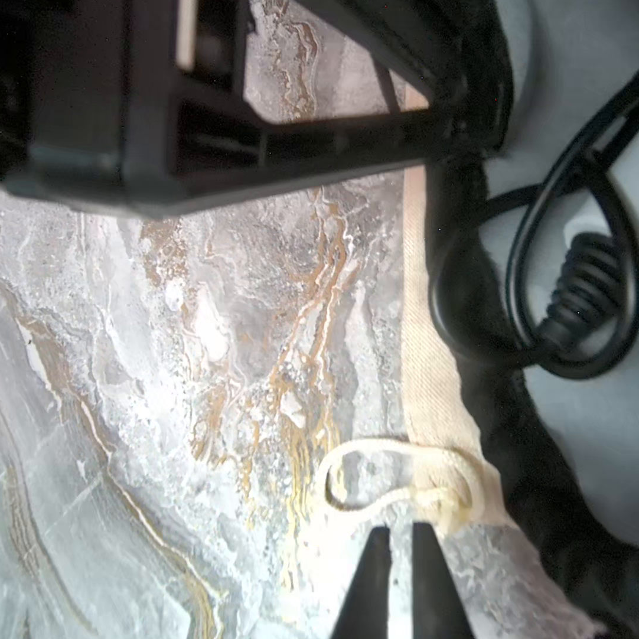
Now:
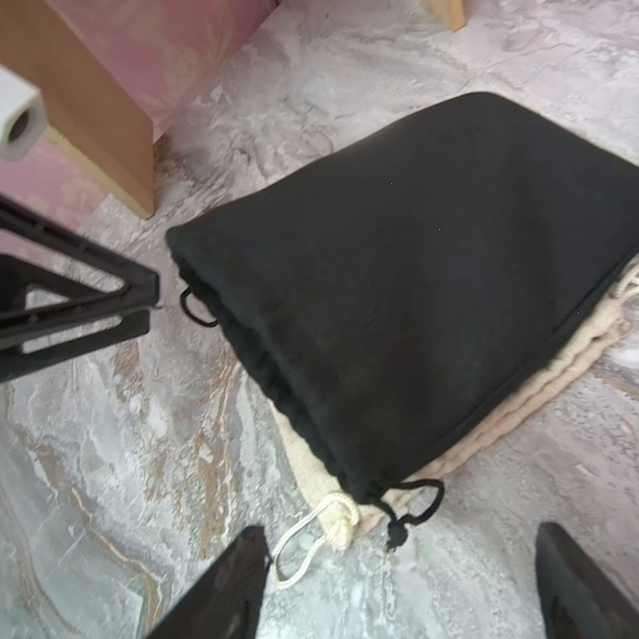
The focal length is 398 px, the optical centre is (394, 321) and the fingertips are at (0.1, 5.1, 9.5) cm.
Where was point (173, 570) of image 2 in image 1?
[239, 591]
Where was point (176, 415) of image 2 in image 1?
[241, 329]
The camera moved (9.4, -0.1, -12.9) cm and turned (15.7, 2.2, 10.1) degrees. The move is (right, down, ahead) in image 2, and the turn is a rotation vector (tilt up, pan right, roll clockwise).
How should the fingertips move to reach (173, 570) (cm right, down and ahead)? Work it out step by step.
In image 1: (239, 591)
Lens distortion: small
Without the rotation = (239, 591) rotated by (-15.7, -2.2, -10.1) degrees = (249, 836)
Shift in y = 836 − 570 = 266 px
Pixels from centre = 836 − 321 = 515 px
Depth = (focal length × move down − pixels from centre × move ahead) / shift = (398 × (-0.1) − 515 × (-12.9)) / 266 = (-39.8 − (-6643.5)) / 266 = 6603.7 / 266 = 24.8 cm
Right of the camera ≈ -13.8 cm
Down from the camera ≈ 14.5 cm
Offset = (right, down, depth) − fingertips = (-13.8, 14.5, 24.8) − (0.1, 5.1, 9.5) = (-13.9, 9.4, 15.3) cm
Would closing now pinch that exact spot? no
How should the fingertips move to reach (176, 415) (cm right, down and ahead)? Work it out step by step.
In image 1: (241, 329)
Lens distortion: small, but non-square pixels can throw off triangulation
Depth by eye ≈ 30.4 cm
Right of the camera ≈ -16.7 cm
Down from the camera ≈ 6.7 cm
Offset = (right, down, depth) − fingertips = (-16.7, 6.7, 30.4) − (0.1, 5.1, 9.5) = (-16.8, 1.6, 20.9) cm
Would closing now pinch that exact spot? no
